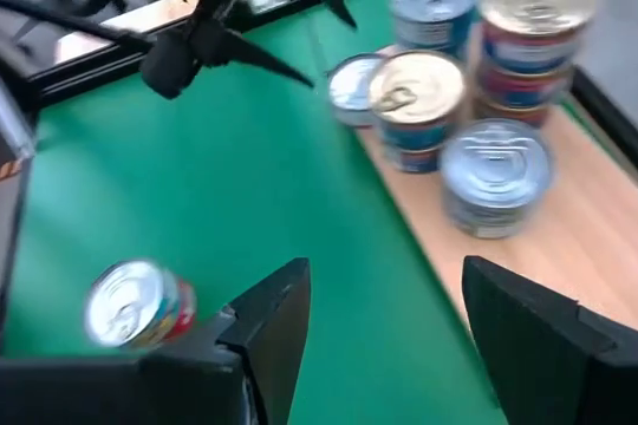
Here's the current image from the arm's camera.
<question>If you faced the camera, which of your ears, right or left, would be nearer to the silver lid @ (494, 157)?</question>
<answer>Left</answer>
<question>In the camera image, with column numbers increasing leftward, does the canned seafood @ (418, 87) have a smaller or larger column number than the gripper?</question>
<answer>Smaller</answer>
